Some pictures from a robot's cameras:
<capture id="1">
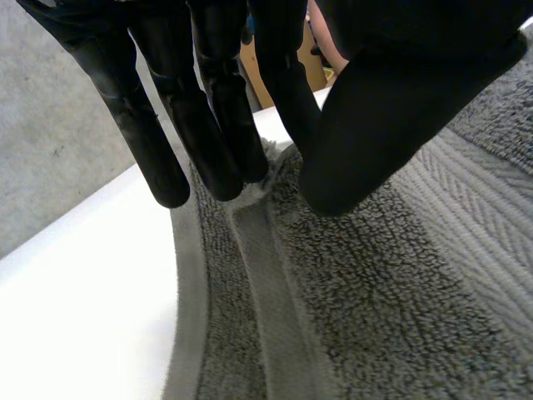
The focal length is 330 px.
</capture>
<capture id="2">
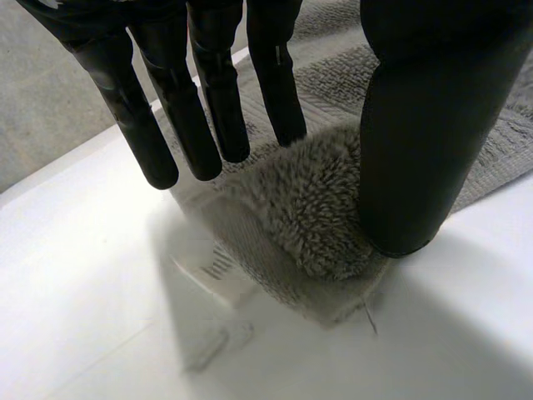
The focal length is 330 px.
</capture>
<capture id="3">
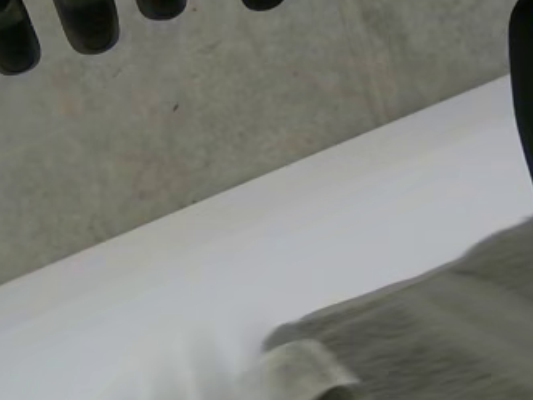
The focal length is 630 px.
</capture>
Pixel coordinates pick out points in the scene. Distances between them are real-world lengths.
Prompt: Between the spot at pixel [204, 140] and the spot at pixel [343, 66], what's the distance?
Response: 16.9 cm.

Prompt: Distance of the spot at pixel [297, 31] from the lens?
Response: 67.1 cm.

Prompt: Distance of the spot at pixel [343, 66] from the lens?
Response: 68.9 cm.

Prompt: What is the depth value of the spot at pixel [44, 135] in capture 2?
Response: 54.9 cm.

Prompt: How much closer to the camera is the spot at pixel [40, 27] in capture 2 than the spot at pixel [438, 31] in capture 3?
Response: 20.8 cm.

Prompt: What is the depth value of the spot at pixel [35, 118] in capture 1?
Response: 63.0 cm.

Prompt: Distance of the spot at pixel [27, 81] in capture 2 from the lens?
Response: 51.3 cm.

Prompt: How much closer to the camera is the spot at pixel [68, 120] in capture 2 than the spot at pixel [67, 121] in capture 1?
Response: 12.6 cm.

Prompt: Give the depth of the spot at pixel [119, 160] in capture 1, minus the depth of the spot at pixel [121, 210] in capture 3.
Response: 10.4 cm.

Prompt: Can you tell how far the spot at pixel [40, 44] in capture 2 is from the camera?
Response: 50.3 cm.

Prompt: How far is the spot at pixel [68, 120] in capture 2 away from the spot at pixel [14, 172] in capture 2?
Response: 12.7 cm.

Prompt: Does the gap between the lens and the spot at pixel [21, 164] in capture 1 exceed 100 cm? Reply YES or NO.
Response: NO.

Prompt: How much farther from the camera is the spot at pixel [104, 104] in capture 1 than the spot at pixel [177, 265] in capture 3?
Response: 25.8 cm.

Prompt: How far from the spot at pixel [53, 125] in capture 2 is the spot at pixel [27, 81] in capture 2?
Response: 7.3 cm.

